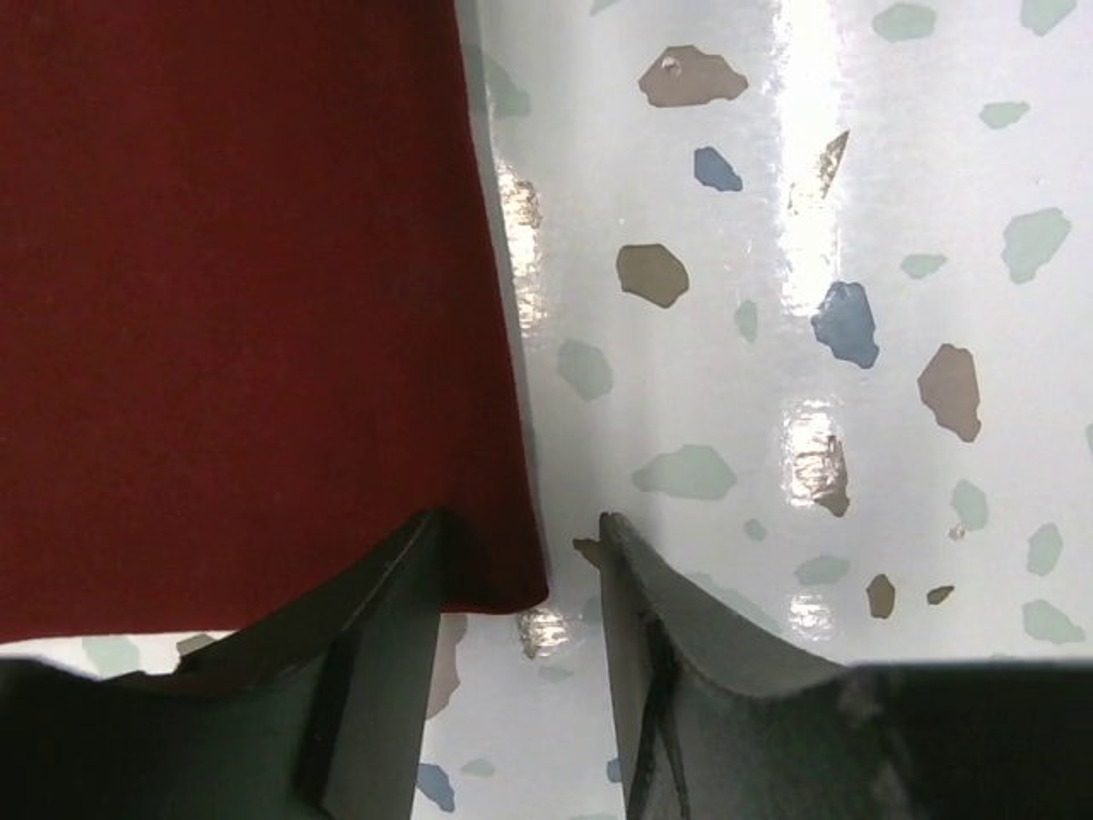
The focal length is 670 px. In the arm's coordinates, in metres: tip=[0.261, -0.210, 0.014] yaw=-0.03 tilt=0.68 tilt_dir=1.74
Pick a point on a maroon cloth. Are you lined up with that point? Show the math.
Maroon cloth: pixel (257, 368)
Going straight down, the gripper lands at: (523, 520)
Gap right in the image ≈ -0.059 m
Gap up in the image ≈ 0.034 m
Image right, in the arm's axes = (cos(yaw), sin(yaw)) = (cos(-0.03), sin(-0.03)) = (1.000, -0.030)
Image up, in the arm's axes = (-sin(yaw), cos(yaw)) = (0.030, 1.000)
Move = gap right × image right + gap up × image up = -0.059 × (1.000, -0.030) + 0.034 × (0.030, 1.000) = (-0.058, 0.036) m
Target = tip + move = (0.261, -0.210) + (-0.058, 0.036) = (0.203, -0.174) m
Length of the move = √((-0.058)² + 0.036²) = 0.068 m
Lined up (within 0.02 m)? 0.068 ≥ 0.02, so no
